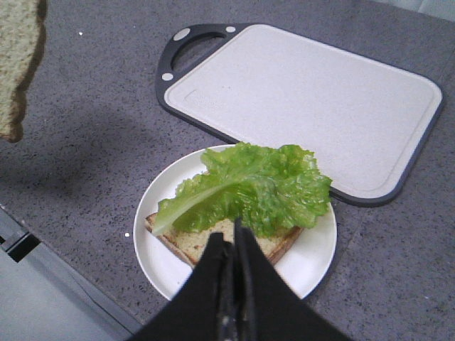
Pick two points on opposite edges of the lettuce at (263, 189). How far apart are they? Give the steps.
Real span ≈ 13.6 cm
Endpoints: (176, 188), (328, 190)
Span in pixels = sqrt((328 - 176)^2 + (190 - 188)^2) = 152 px
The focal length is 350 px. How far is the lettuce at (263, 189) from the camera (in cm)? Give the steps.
Distance from the camera = focal length * real span / span in pixels = 350 * 13.6 / 152 = 31.3 cm
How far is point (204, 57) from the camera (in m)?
0.517
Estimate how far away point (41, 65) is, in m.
0.522
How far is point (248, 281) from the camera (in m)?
0.082
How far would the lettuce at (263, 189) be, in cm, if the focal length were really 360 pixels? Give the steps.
Distance from the camera = focal length * real span / span in pixels = 360 * 13.6 / 152 = 32.2 cm
